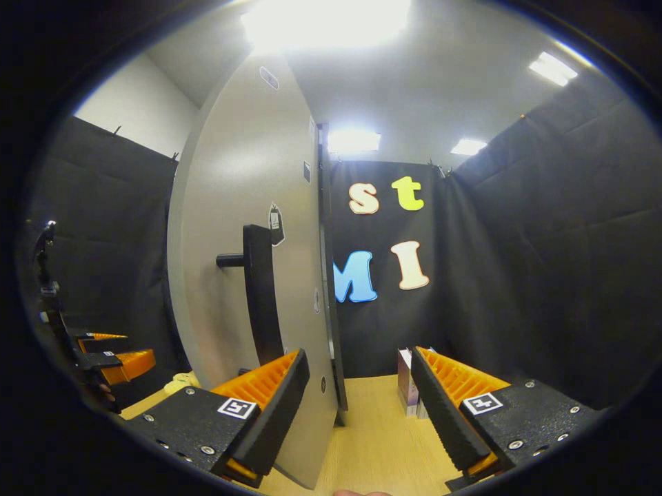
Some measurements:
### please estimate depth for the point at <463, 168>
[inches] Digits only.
44.6

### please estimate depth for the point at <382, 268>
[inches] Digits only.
42.4

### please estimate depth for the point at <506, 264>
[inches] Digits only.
29.9

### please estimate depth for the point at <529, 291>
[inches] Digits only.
23.4

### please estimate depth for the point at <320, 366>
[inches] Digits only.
13.2

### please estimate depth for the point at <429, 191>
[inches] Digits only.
52.9

